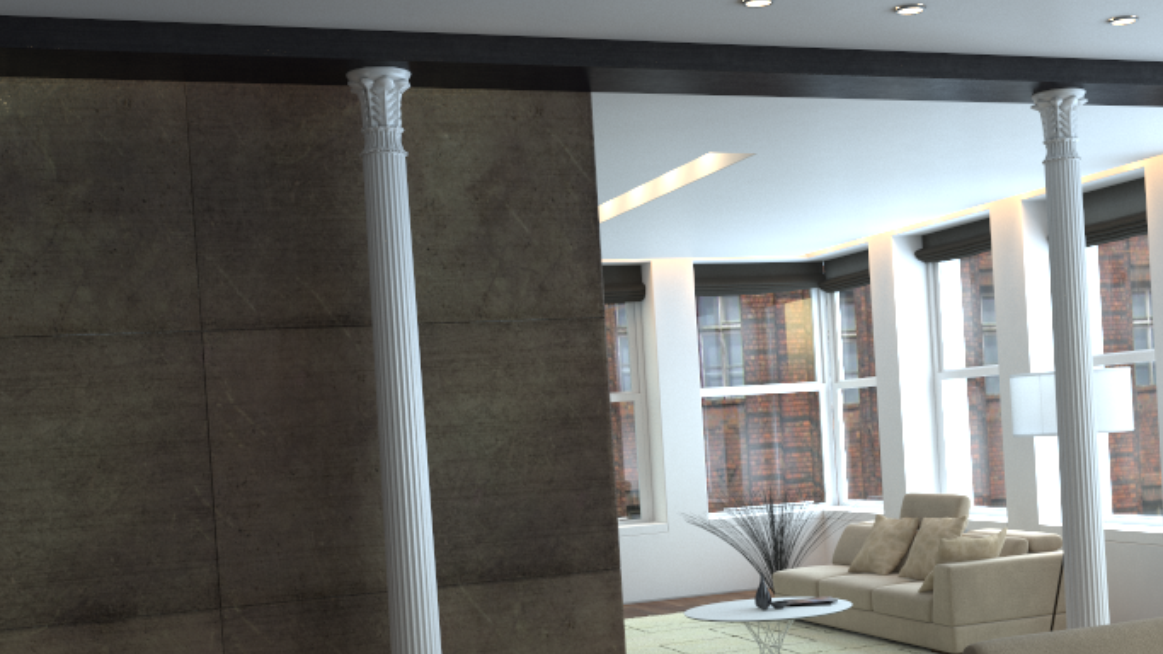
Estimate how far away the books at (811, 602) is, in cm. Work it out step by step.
Endpoints: (776, 602), (838, 602)
Physical size ≈ 37.9 cm
Size in the image = 838 − 776 = 62 px
Focal length ≈ 1510 px
Distance = focal length × physical size ÷ size in the image = 1510 × 37.9 ÷ 62 = 923.0 cm
